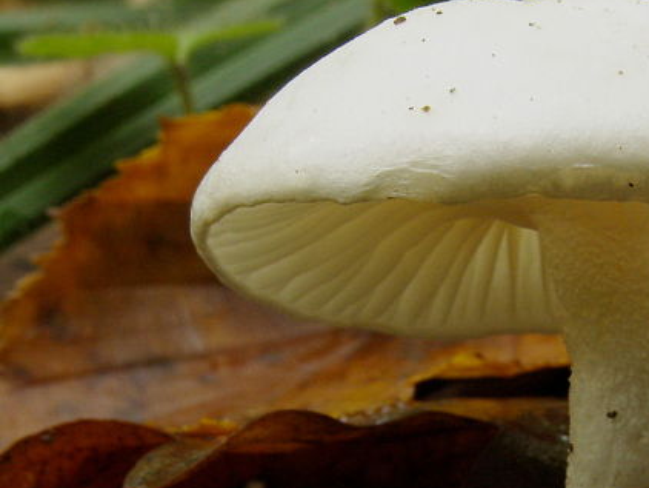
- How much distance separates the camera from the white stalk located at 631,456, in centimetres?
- It's about 13.0 centimetres away.
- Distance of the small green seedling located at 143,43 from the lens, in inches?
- Maybe 6.9 inches.
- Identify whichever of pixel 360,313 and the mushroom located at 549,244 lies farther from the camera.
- It's pixel 360,313.
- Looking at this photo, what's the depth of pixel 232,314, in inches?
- The depth is 7.0 inches.
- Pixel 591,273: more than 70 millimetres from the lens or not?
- yes
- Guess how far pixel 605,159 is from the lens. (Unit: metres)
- Looks like 0.108 metres.
